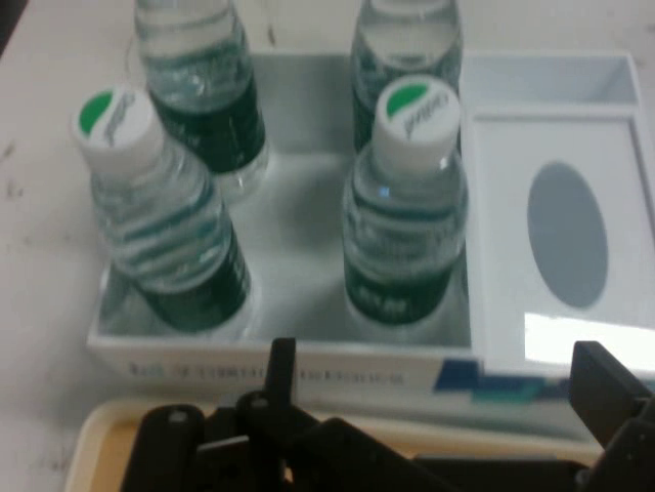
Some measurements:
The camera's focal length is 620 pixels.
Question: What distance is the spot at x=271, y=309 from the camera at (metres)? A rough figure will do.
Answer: approx. 0.40 m

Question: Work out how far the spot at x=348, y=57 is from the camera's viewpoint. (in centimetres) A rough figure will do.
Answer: approx. 39 cm

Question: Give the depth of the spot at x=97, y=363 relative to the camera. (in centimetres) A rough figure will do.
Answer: approx. 38 cm

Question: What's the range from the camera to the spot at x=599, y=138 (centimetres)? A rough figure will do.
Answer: approx. 36 cm

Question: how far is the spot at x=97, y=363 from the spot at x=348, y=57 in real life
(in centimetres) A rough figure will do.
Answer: approx. 25 cm

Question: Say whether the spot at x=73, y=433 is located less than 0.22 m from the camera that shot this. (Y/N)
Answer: N

